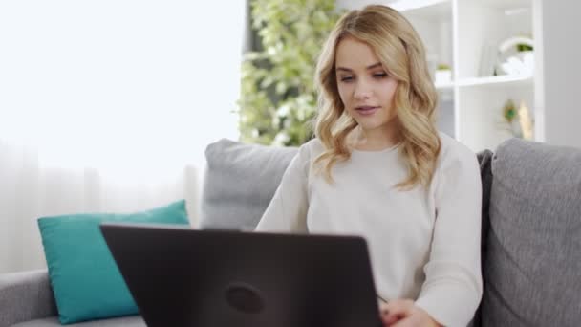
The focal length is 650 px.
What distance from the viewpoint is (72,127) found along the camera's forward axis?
9.35ft

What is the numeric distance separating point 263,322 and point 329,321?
104 millimetres

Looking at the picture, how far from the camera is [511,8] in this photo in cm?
292

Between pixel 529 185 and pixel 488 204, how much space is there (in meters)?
0.17

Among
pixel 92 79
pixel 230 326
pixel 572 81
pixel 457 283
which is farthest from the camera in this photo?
pixel 92 79

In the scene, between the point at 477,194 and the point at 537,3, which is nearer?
the point at 477,194

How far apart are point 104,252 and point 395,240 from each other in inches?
42.7

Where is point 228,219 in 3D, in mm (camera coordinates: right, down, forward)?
(-213, 193, 2238)

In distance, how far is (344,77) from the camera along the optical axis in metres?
1.50

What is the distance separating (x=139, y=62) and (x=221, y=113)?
21.1 inches

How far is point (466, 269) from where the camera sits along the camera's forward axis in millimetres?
1327

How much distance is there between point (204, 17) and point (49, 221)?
62.3 inches

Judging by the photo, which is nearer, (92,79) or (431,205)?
(431,205)

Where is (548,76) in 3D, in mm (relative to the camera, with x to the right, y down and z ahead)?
(980, -333, 2461)

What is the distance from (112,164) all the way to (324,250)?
7.62 feet

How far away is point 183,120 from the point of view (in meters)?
3.26

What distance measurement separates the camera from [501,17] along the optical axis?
2949mm

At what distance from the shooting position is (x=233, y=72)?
350 cm

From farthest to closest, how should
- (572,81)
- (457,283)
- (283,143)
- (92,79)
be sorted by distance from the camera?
(283,143)
(92,79)
(572,81)
(457,283)

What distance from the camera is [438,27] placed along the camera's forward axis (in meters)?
3.19

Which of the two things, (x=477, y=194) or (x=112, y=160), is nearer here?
(x=477, y=194)

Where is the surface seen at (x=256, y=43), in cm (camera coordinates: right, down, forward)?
(-20, -71, 381)

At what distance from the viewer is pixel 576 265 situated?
1.27 meters
